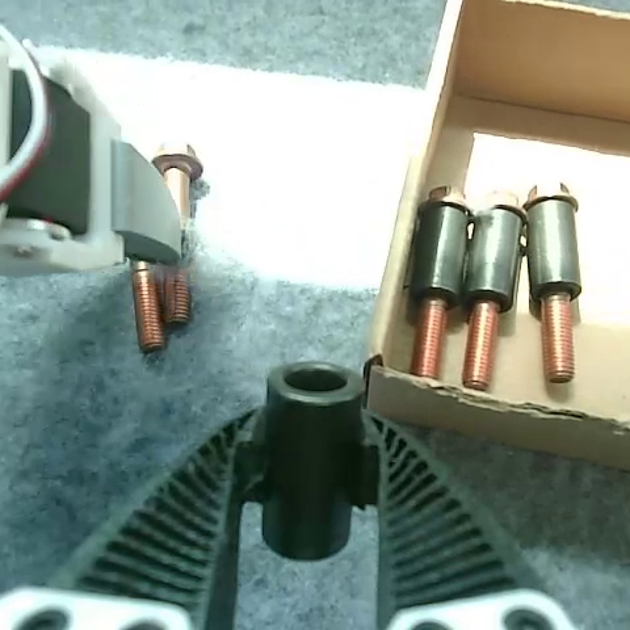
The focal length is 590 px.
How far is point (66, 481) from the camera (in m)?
0.189
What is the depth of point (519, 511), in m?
0.185
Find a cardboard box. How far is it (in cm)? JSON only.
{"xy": [617, 105], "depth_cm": 24.6}
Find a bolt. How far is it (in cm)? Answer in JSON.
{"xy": [550, 206], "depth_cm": 21.3}
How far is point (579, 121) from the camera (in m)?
0.253
